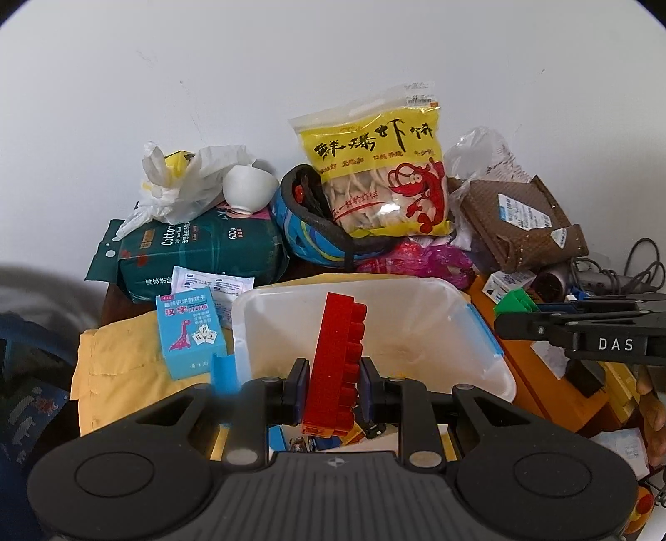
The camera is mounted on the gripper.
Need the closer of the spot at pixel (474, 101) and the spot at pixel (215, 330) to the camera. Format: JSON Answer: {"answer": "spot at pixel (215, 330)"}
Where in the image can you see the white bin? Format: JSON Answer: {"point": [478, 328]}
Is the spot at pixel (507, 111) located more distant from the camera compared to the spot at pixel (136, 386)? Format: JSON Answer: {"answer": true}
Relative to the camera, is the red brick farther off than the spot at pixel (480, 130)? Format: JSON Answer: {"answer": false}
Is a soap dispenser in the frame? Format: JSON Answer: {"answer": false}
